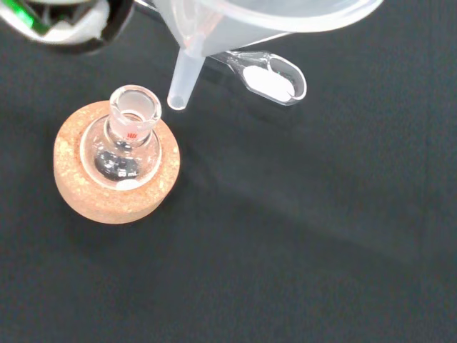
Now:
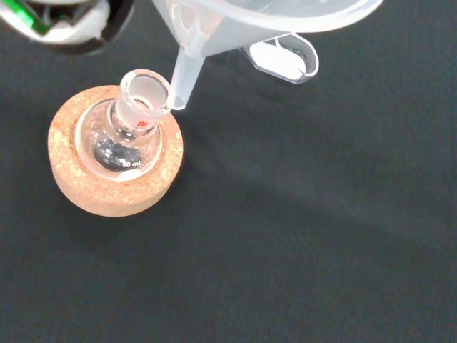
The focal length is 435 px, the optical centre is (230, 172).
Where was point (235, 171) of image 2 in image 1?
[227, 186]
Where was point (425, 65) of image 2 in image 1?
[404, 93]
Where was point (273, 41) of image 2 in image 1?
[265, 65]
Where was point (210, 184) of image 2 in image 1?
[202, 197]
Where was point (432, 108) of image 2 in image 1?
[409, 134]
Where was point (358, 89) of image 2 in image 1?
[342, 113]
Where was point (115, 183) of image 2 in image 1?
[116, 192]
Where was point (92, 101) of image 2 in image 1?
[97, 115]
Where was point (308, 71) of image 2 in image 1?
[296, 95]
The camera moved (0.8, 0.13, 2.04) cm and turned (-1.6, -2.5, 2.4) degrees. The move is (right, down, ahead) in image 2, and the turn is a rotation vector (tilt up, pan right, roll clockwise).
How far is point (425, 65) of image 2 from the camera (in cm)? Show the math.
Same point in image 1: (404, 93)
Lens distortion: small
Without the rotation = (404, 93) rotated by (1.6, 2.5, -2.4) degrees = (424, 71)
Parallax in y = 71 - 65 = 6 px, too small to triangulate
Depth ≈ 41.2 cm
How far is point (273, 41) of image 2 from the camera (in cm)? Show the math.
Same point in image 1: (265, 65)
Lens distortion: small
Without the rotation = (265, 65) rotated by (1.6, 2.5, -2.4) degrees = (280, 50)
Parallax in y = 50 - 41 = 9 px, too small to triangulate
Depth ≈ 35.1 cm
